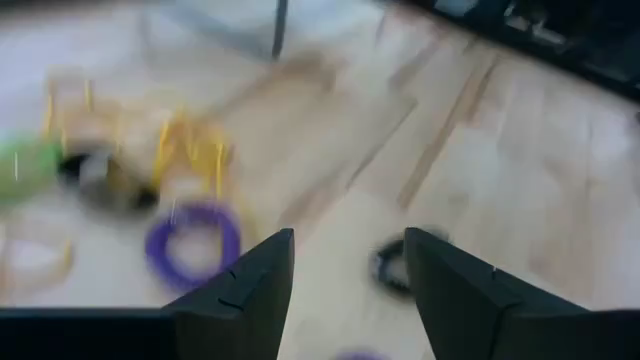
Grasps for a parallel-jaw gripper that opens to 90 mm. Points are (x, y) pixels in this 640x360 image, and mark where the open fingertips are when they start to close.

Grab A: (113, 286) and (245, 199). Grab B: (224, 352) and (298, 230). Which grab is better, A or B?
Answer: A

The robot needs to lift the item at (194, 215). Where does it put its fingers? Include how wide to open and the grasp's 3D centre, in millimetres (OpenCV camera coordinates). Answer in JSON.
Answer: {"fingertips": [[159, 197], [247, 283]], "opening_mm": 77, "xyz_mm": [-69, 31, 182]}

